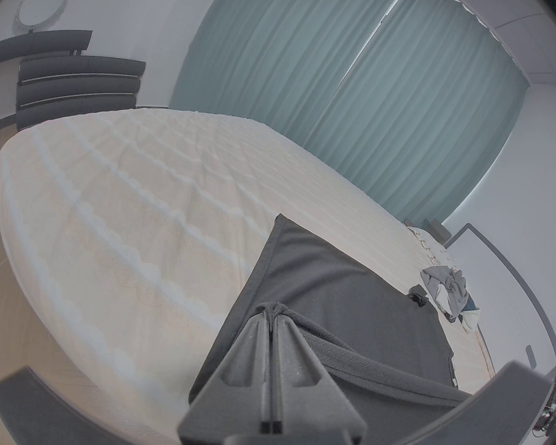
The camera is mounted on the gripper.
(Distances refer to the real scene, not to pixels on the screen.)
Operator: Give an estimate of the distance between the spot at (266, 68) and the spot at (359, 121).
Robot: 37.7 in
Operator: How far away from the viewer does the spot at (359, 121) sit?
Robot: 51.6 in
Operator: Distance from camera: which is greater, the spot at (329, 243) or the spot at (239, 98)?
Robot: the spot at (239, 98)
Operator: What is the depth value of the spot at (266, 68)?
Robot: 50.7 in
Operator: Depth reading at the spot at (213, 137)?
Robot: 19.1 in
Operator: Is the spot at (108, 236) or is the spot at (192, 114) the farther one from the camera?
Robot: the spot at (192, 114)
